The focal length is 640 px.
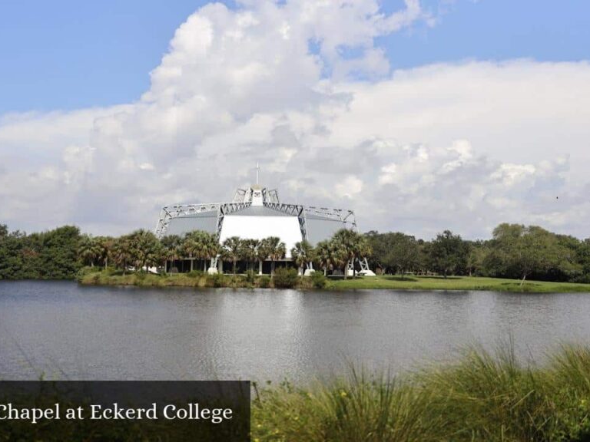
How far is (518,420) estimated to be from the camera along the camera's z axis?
35.3 feet

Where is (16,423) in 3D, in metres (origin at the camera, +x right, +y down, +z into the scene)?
(-4.00, 2.92, 9.01)

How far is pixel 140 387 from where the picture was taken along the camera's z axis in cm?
1948

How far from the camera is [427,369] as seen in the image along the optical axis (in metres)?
13.9

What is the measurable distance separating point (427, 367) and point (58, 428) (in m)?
9.07

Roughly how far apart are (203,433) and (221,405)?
62 cm

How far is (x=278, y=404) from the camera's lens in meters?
10.5

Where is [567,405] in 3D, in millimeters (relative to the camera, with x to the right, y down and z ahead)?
(4704, 3198, 11146)

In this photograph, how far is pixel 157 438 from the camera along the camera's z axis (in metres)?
9.00

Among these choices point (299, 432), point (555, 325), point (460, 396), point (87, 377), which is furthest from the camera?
point (555, 325)

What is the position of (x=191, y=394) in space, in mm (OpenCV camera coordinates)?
(-2629, 4427, 16080)

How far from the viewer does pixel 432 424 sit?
949 cm

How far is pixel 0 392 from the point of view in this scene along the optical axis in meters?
12.5

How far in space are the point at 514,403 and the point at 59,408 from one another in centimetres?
742

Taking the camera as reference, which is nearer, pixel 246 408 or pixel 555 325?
pixel 246 408

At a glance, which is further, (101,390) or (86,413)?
(101,390)

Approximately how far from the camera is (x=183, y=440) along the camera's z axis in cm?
907

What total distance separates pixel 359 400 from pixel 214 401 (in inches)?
115

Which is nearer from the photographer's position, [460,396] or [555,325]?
[460,396]

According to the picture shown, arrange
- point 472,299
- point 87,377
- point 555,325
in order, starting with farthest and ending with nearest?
1. point 472,299
2. point 555,325
3. point 87,377

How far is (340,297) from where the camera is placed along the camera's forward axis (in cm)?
7251

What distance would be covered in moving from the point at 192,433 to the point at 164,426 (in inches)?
23.5

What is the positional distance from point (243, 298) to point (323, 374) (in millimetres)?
46176
